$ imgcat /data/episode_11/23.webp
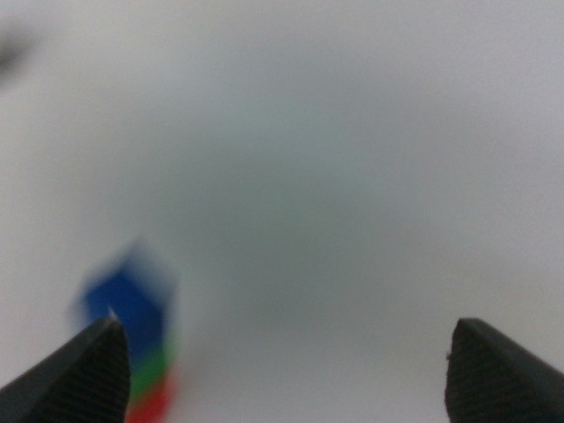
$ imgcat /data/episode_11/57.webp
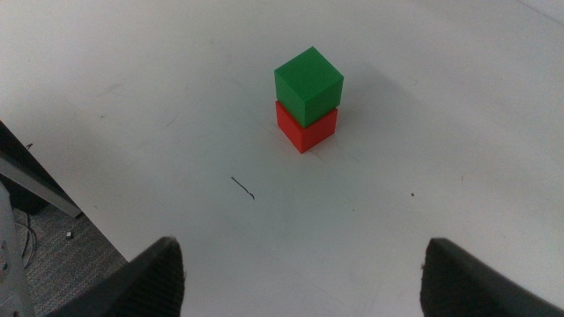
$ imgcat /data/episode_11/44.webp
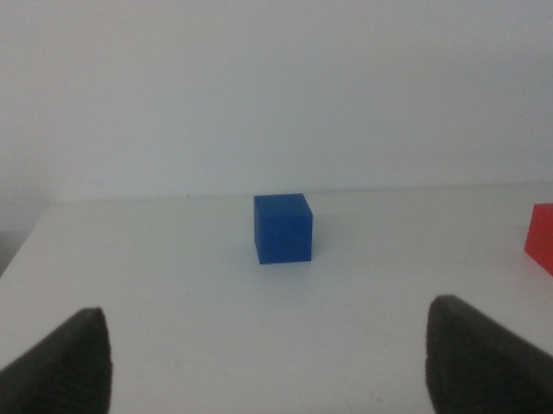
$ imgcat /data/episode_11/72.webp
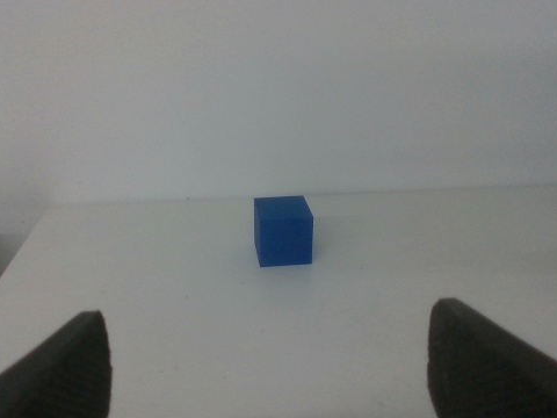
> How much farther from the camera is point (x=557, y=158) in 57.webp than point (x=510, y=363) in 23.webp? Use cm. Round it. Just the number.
36
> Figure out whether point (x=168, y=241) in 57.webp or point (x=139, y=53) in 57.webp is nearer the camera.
point (x=168, y=241) in 57.webp
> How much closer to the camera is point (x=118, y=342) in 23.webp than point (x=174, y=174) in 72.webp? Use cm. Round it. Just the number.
54
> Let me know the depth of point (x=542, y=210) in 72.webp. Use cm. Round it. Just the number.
61
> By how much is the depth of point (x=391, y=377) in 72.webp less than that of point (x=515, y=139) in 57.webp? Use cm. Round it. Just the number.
9
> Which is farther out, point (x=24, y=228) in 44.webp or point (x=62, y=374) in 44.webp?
point (x=24, y=228) in 44.webp
